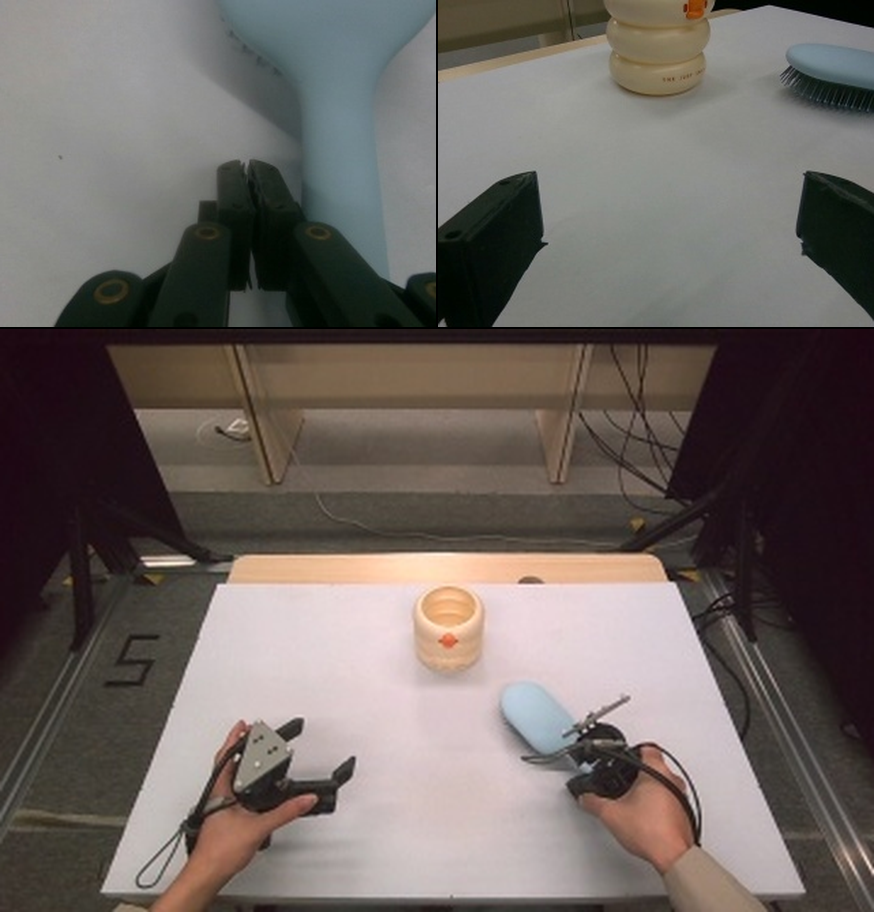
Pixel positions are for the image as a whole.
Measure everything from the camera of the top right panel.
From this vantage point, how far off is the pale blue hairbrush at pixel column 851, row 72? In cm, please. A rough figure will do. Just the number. 27
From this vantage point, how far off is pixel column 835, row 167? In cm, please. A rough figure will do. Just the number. 23
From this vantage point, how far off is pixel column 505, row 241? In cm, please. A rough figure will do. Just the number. 7
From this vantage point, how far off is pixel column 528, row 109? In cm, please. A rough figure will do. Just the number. 28
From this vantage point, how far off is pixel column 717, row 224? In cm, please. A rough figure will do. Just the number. 18
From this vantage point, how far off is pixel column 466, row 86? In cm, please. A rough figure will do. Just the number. 32
